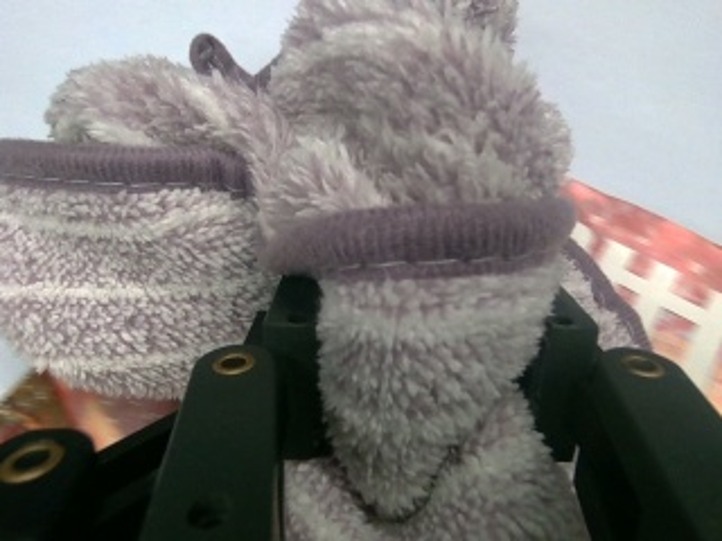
<question>Depth comparison between the fluffy cloth at (x=389, y=226) and pixel (x=678, y=312): which is farther?
A) pixel (x=678, y=312)
B) the fluffy cloth at (x=389, y=226)</question>
<answer>A) pixel (x=678, y=312)</answer>
<question>What is the true 3D distance from pixel (x=138, y=204) to the fluffy cloth at (x=389, y=226)?
A) 10 mm
B) 21 mm
C) 44 mm</question>
<answer>C) 44 mm</answer>
<question>Pixel (x=474, y=506) from pixel (x=75, y=357), distance?
A) 42 mm
B) 121 mm
C) 205 mm
D) 71 mm</question>
<answer>D) 71 mm</answer>
<question>How far away does pixel (x=623, y=368) sit from the point where this was shot?
A) 71 mm
B) 37 mm</question>
<answer>A) 71 mm</answer>
<question>I want to know how far pixel (x=12, y=170) is from the camera.
A) 171 mm
B) 82 mm
C) 736 mm
D) 355 mm</question>
<answer>B) 82 mm</answer>
<question>Give an estimate of the distance between pixel (x=12, y=170) and pixel (x=623, y=368).
A) 57 mm
B) 183 mm
C) 102 mm</question>
<answer>C) 102 mm</answer>
<question>What's the 3D distance pixel (x=359, y=460) to pixel (x=678, y=312)?
A) 95 mm
B) 180 mm
C) 27 mm
D) 51 mm</question>
<answer>A) 95 mm</answer>
